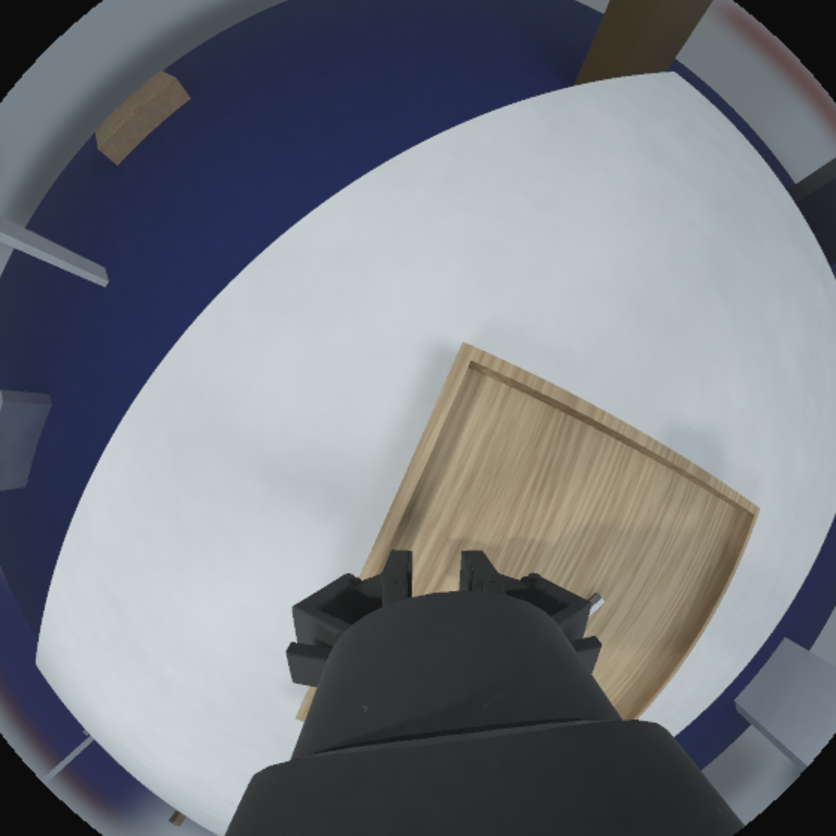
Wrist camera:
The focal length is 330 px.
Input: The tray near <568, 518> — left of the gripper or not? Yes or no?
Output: no
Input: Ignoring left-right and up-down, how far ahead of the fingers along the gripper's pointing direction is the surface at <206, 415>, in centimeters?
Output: 4.6 centimeters
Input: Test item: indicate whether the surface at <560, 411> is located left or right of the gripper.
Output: right
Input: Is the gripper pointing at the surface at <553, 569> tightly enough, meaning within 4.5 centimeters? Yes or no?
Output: no
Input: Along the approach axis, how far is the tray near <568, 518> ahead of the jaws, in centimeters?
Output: 3.7 centimeters
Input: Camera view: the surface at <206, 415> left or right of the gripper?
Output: left
